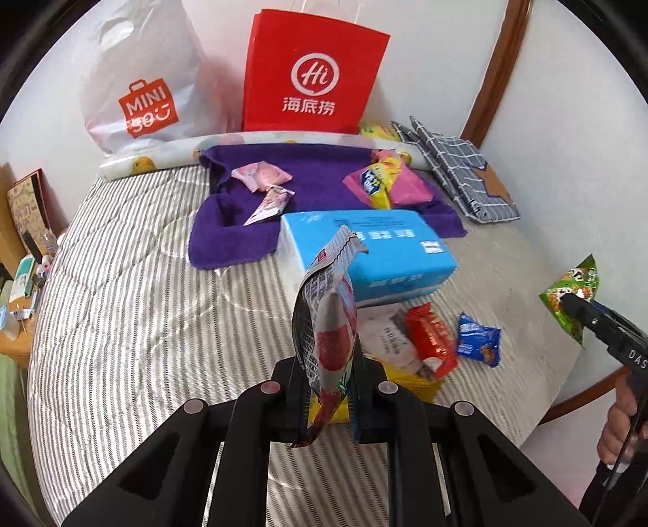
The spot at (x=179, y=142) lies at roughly 296 millimeters from the camera.
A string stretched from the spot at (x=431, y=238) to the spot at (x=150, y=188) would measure 382 millimeters.
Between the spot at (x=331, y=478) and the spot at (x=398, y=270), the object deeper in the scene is the spot at (x=398, y=270).
